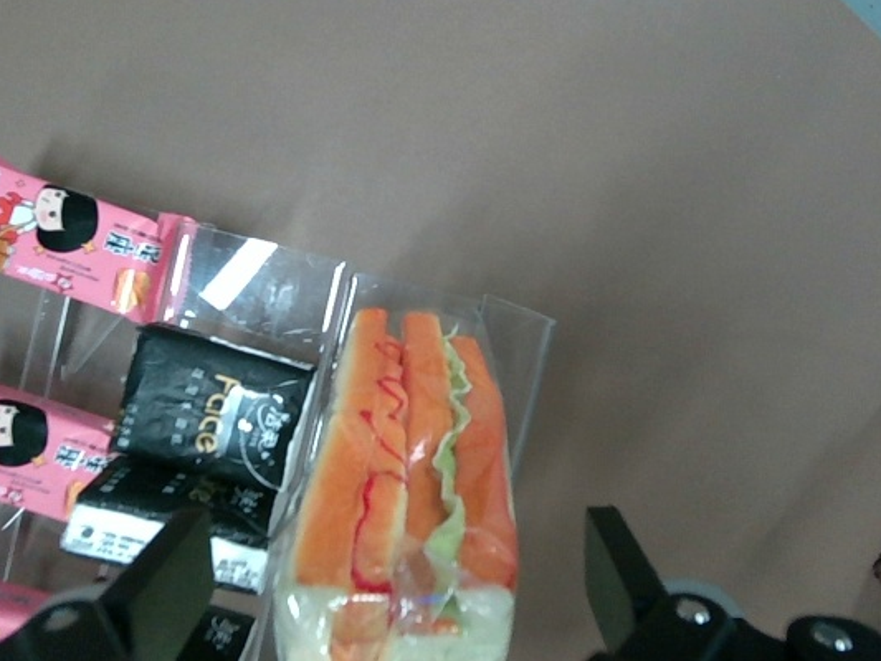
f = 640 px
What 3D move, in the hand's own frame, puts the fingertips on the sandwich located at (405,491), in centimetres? right: 0.1 centimetres / up: 0.9 centimetres / back: 0.8 centimetres
